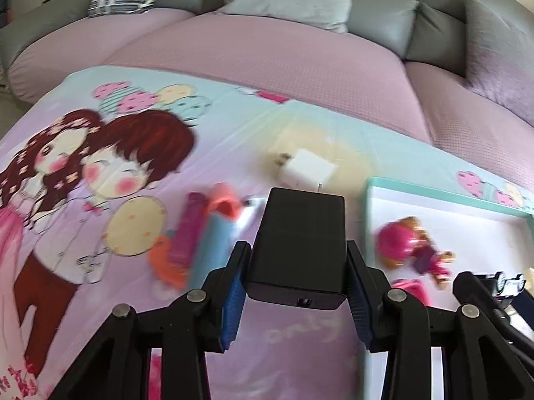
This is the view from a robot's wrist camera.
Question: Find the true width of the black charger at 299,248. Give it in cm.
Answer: 4.0 centimeters.

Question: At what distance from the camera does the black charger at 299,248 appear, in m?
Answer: 0.105 meters.

